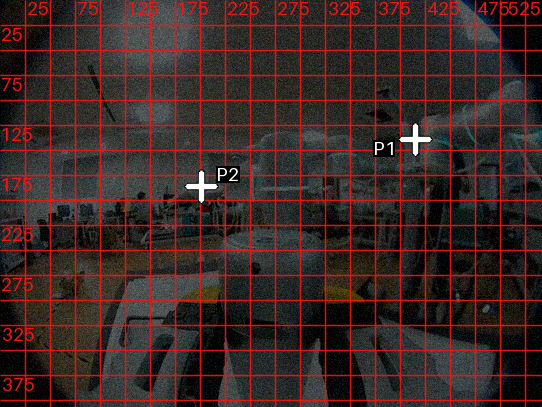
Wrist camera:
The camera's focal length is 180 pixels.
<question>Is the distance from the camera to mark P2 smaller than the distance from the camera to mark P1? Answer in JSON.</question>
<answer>{"estimate": true}</answer>
